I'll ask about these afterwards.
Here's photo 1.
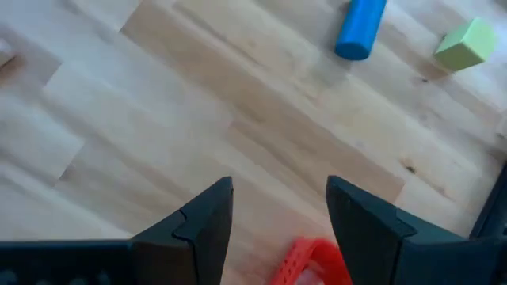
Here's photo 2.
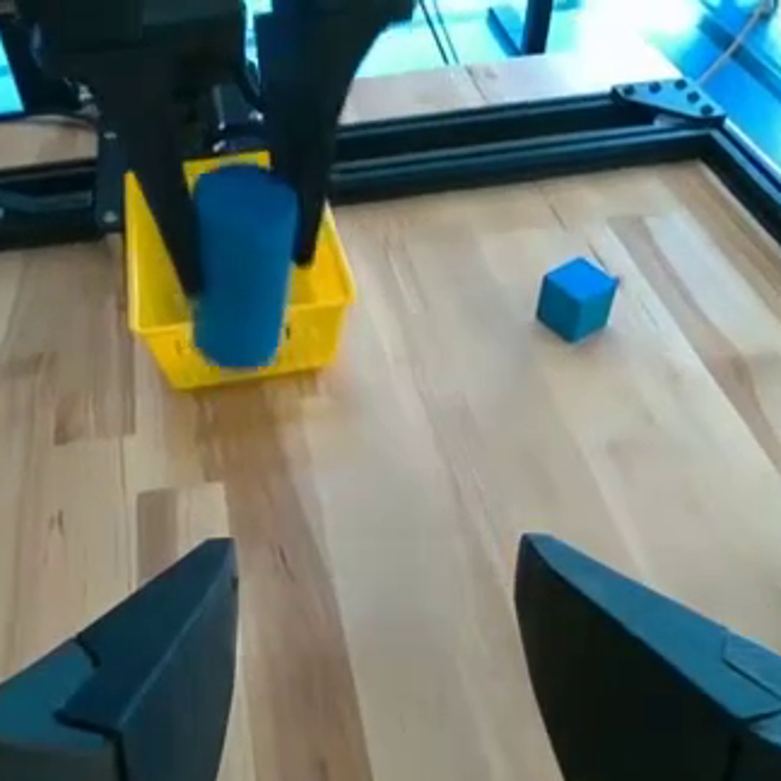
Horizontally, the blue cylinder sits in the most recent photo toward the left.
